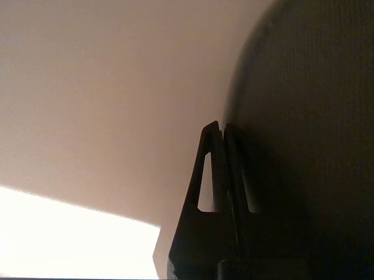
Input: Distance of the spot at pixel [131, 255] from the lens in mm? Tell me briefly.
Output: About 124 mm.
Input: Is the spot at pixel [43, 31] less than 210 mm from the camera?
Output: Yes.
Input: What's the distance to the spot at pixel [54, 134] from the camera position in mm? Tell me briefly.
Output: 134 mm.
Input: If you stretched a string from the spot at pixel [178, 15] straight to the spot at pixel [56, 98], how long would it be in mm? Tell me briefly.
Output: Straight line: 74 mm.
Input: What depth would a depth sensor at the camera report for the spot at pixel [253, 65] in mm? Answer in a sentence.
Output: I'd estimate 119 mm.
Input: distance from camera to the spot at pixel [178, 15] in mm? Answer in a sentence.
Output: It's about 129 mm away.
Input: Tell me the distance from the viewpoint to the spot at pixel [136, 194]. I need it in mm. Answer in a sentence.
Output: It's 126 mm away.
